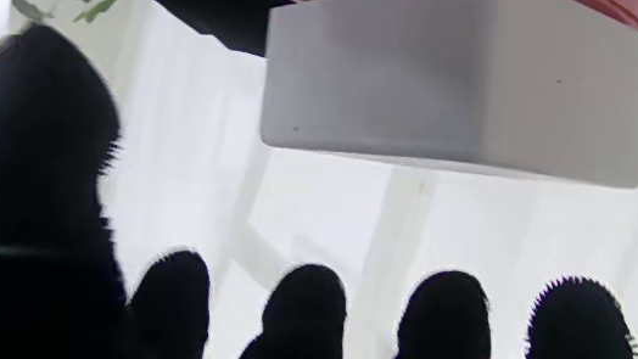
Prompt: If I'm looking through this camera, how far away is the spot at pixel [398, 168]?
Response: 23.2 inches.

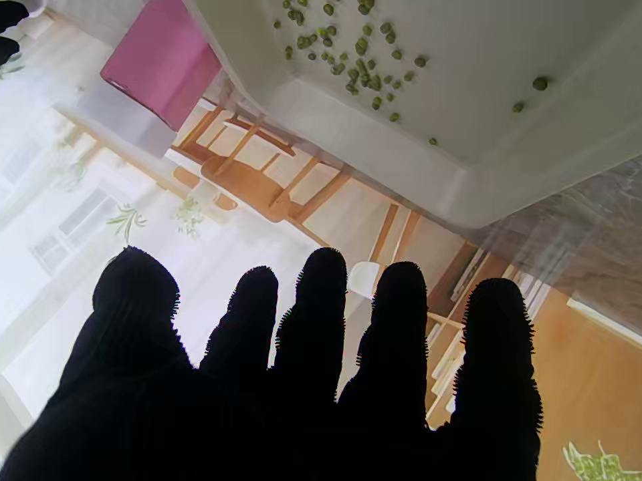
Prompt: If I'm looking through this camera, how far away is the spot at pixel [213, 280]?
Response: 19.7 inches.

